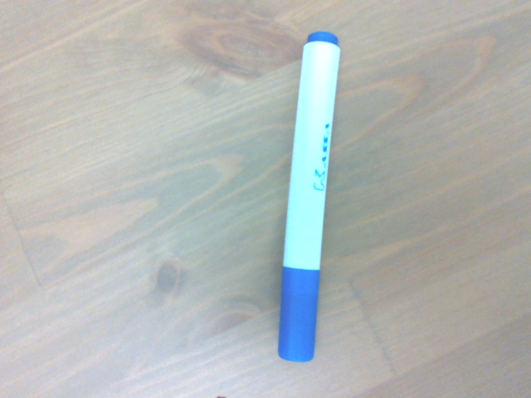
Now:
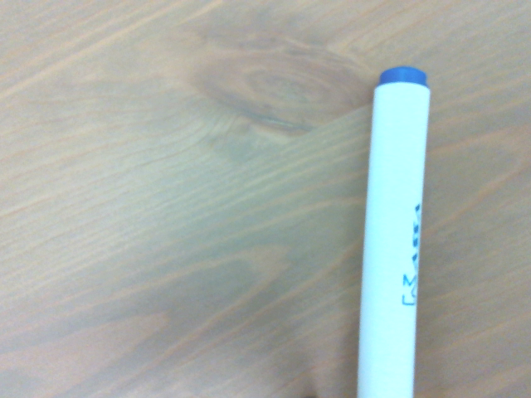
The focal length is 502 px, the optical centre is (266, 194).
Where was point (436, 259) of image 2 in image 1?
[345, 167]
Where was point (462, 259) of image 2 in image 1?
[363, 167]
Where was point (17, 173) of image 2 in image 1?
[58, 100]
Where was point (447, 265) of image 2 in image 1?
[353, 171]
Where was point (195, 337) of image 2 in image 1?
[176, 215]
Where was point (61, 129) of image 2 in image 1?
[89, 71]
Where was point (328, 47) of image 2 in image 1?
[274, 19]
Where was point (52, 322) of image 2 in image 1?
[79, 201]
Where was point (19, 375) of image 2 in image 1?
[55, 236]
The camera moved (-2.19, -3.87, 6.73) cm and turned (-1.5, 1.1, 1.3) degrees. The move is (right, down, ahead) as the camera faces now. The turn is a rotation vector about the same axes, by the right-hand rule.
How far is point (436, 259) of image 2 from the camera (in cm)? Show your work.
In image 1: (345, 167)
Lens distortion: small
Without the rotation = (345, 167) rotated by (1.5, -1.1, -1.3) degrees = (335, 152)
Shift in y = 152 − 259 = -107 px
Pixels from centre = 152 − 194 = -42 px
Depth = (focal length × move down − pixels from centre × move ahead) / shift = (502 × (-3.87) − (-42) × 6.73) / (-107) = (-1942.74 − (-282.66)) / (-107) = -1660.08 / (-107) = 15.5 cm
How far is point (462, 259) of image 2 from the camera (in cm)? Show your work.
In image 1: (363, 167)
Lens distortion: small
Without the rotation = (363, 167) rotated by (1.5, -1.1, -1.3) degrees = (352, 152)
Shift in x = 352 − 462 = -110 px
Pixels from centre = 352 − 266 = 86 px
Depth = (focal length × move right − pixels from centre × move ahead) / shift = (502 × (-2.19) − 86 × 6.73) / (-110) = (-1099.38 − 578.78) / (-110) = -1678.16 / (-110) = 15.3 cm
